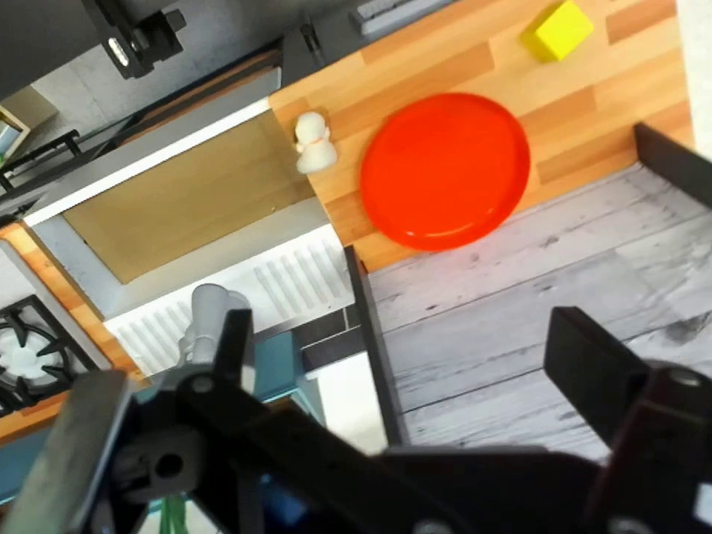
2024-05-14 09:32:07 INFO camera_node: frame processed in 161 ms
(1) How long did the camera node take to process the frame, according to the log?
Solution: It took 161 ms to process the frame.
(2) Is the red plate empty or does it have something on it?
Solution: It is empty
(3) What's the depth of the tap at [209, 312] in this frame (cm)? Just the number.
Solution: 66.2
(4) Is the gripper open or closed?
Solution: The gripper is open.
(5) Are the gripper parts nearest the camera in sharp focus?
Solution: No, slightly blurry
